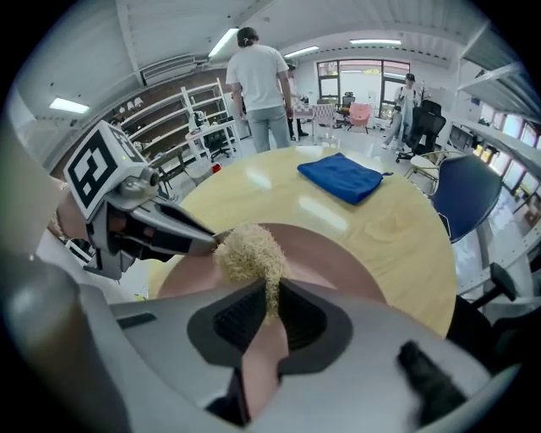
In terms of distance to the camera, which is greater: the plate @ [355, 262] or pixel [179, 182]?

pixel [179, 182]

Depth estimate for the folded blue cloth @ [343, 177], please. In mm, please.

234mm

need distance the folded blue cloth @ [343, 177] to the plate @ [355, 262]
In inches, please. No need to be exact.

7in

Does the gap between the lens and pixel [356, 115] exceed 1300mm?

yes

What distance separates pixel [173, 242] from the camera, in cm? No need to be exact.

11cm

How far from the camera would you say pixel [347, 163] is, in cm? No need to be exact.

27cm

